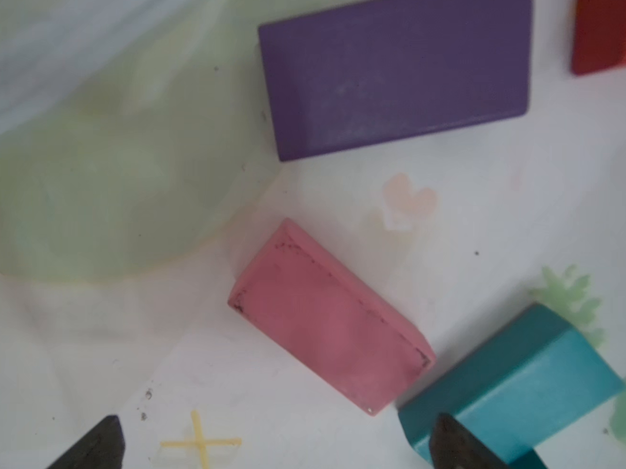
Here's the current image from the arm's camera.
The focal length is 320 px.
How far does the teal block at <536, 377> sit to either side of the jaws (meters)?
0.078 m right.

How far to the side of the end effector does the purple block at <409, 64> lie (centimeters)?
3.1 cm right.

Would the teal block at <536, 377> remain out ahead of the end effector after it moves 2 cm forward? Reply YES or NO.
NO.

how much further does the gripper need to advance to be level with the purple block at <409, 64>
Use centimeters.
2.5 cm.

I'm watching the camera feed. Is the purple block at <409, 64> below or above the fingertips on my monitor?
Above.

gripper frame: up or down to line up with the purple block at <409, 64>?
Up.

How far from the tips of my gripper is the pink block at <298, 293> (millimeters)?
40 mm.

